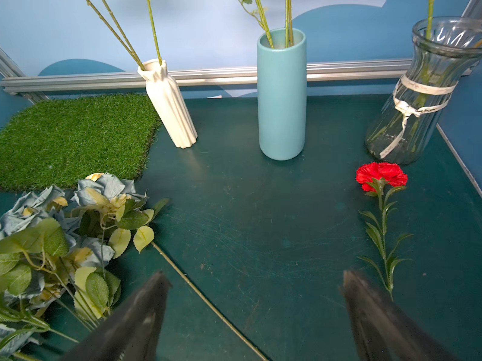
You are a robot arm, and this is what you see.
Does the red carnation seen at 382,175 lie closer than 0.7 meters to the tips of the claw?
Yes.
